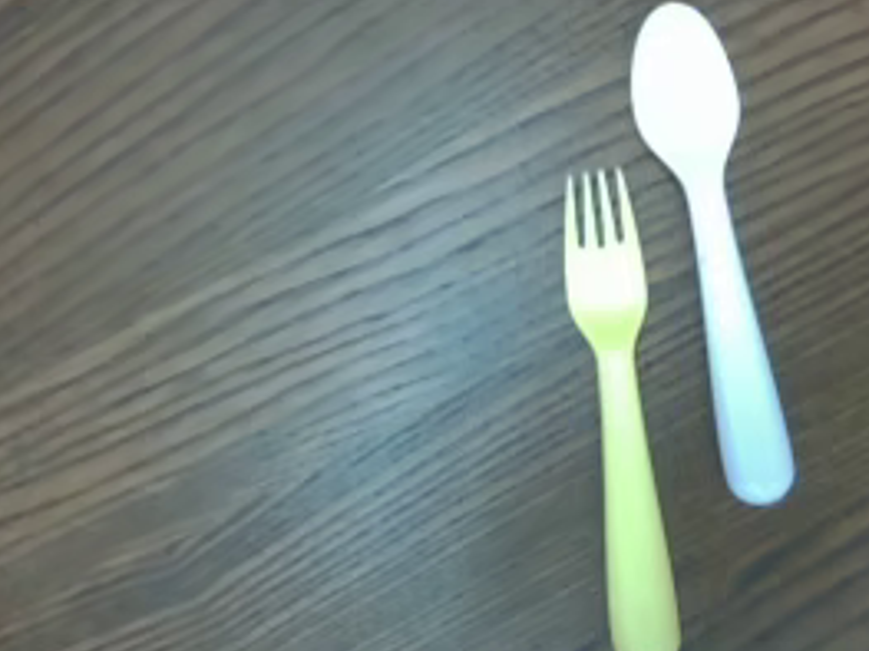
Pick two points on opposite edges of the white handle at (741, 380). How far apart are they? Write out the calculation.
Real size ≈ 10.5 cm
Endpoints: (702, 182), (766, 503)
Apparent size = sqrt((766 - 702)^2 + (503 - 182)^2) = 327 px
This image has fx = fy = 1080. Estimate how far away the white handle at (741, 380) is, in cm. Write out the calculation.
Depth = focal length * real size / apparent size = 1080 * 10.5 / 327 = 34.7 cm
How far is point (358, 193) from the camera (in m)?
0.360
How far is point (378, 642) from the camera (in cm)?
36.1
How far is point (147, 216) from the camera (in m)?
0.366
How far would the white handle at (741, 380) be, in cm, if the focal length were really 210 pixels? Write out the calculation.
Depth = focal length * real size / apparent size = 210 * 10.5 / 327 = 6.7 cm
